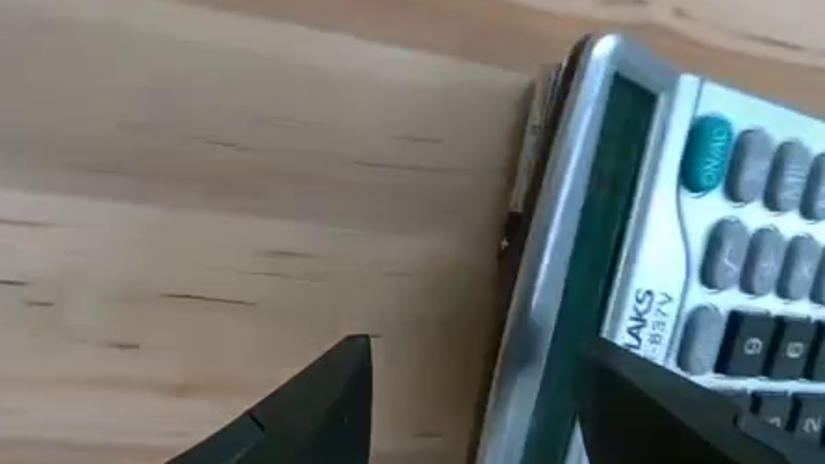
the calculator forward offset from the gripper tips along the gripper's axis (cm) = 4
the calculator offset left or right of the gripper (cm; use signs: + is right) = 6
